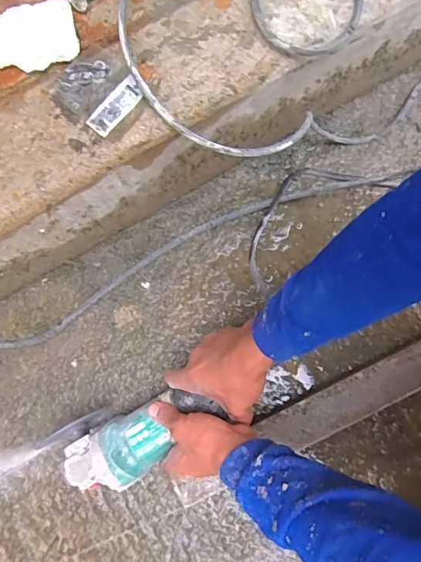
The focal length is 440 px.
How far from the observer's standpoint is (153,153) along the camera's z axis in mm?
460

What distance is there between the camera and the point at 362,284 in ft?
1.118

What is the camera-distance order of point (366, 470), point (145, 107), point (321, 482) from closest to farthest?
point (321, 482), point (145, 107), point (366, 470)

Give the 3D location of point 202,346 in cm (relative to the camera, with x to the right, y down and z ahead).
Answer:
(-0.8, 7.3, 49.3)

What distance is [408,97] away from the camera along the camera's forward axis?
61.3 cm

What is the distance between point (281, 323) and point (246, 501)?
153mm

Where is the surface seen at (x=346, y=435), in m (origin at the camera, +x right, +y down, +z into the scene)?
(0.173, 0.196, 0.564)

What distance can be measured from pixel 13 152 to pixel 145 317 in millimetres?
260

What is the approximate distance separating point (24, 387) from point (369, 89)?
62.1 cm

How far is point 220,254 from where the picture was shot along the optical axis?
0.598 m

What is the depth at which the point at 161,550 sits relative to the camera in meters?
0.550

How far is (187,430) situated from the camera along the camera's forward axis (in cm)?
44.5

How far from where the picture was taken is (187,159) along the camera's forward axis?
51.5 cm

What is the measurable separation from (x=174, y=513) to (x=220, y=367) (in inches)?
9.11

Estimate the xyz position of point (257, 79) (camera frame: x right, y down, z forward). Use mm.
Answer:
(48, -204, 439)

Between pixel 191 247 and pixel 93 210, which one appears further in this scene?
pixel 191 247

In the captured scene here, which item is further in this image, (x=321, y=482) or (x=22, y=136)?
(x=22, y=136)

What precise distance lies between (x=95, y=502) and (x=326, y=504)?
0.339 metres

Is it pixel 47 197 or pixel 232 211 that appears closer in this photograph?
pixel 47 197

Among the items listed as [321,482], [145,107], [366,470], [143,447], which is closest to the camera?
[321,482]

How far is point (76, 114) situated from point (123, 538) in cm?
49.6

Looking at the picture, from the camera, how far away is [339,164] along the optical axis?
0.609m

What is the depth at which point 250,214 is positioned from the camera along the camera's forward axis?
0.602 meters
